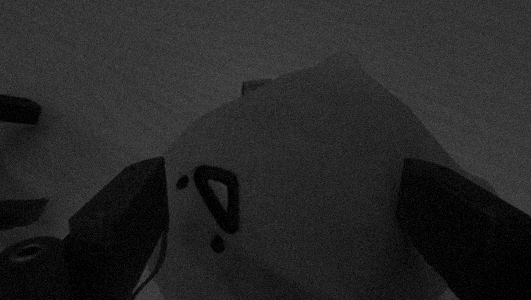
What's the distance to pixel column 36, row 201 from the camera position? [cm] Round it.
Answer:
21 cm
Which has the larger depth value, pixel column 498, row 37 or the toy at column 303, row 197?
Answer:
pixel column 498, row 37
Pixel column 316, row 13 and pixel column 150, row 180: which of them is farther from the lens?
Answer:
pixel column 316, row 13
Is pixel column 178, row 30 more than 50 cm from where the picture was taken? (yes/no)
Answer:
no
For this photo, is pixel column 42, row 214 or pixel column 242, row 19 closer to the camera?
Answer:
pixel column 42, row 214
